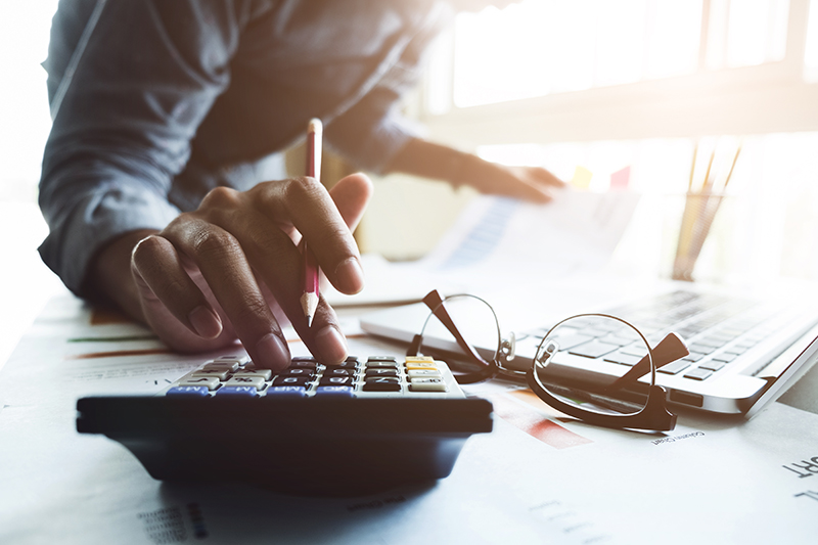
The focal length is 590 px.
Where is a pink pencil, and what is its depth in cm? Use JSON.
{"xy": [309, 258], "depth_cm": 28.1}
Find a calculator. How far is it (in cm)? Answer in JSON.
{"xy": [298, 425], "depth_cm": 17.9}
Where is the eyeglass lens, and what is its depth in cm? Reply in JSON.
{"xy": [593, 364], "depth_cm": 28.9}
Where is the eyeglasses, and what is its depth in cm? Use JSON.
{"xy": [564, 362], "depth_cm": 29.3}
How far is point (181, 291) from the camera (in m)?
0.28
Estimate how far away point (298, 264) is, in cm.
28.5
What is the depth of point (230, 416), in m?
0.18
